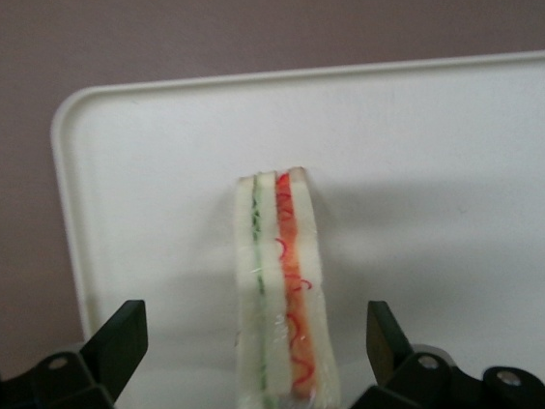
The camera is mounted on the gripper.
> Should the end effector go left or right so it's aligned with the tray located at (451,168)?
right
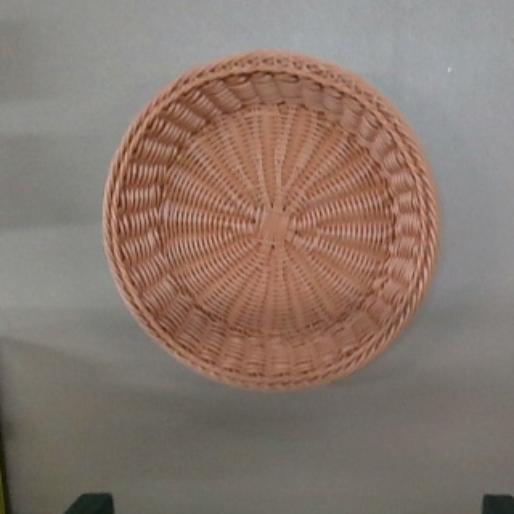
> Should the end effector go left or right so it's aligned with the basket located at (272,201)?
left
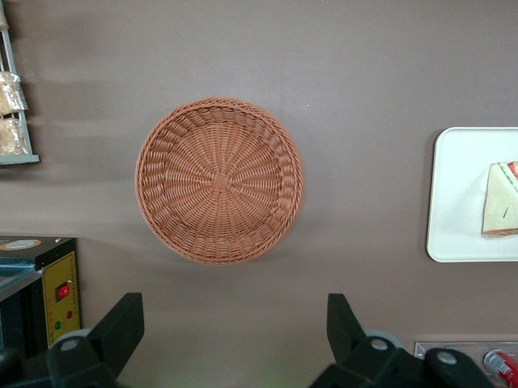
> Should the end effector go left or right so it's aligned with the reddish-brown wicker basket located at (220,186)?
left
